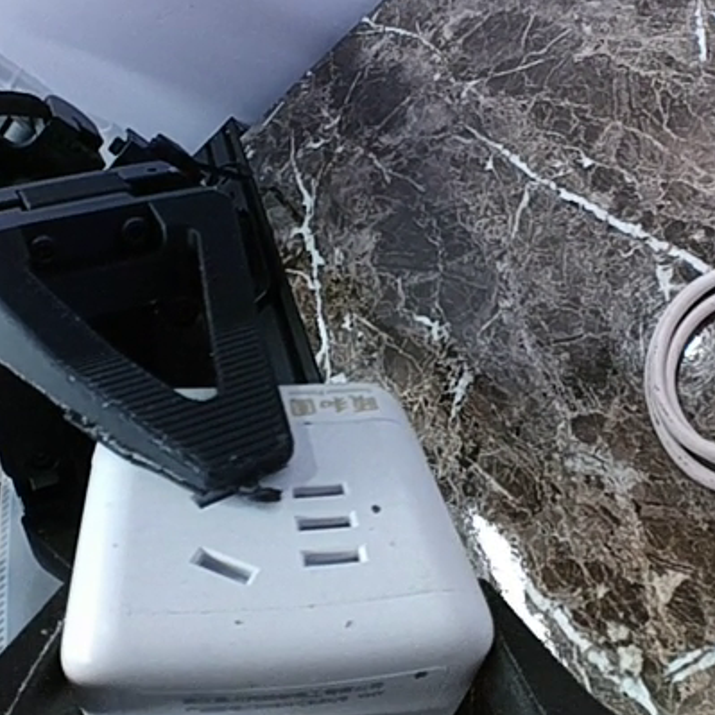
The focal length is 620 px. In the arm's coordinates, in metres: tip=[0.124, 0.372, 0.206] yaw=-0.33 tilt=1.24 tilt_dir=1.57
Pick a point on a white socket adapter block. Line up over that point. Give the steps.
White socket adapter block: pixel (327, 606)
Going straight down, the gripper lands at: (600, 638)
Gap right in the picture ≈ 0.024 m (measured in the arm's xy plane; from this camera angle, the point appears left of the landing spot)
Gap up in the picture ≈ -0.003 m
Picture right, in the arm's axes = (cos(yaw), sin(yaw)) = (cos(-0.33), sin(-0.33)) = (0.946, -0.324)
Picture up, in the arm's axes = (-sin(yaw), cos(yaw)) = (0.324, 0.946)
Move = gap right · picture right + gap up · picture up = 0.024 · (0.946, -0.324) + (-0.003) · (0.324, 0.946) = (0.022, -0.011) m
New position = tip + move = (0.124, 0.372) + (0.022, -0.011) = (0.146, 0.361) m
Distance to move = √(0.022² + (-0.011)²) = 0.025 m
Lined up already (within 0.02 m)? 0.025 ≥ 0.02, so no
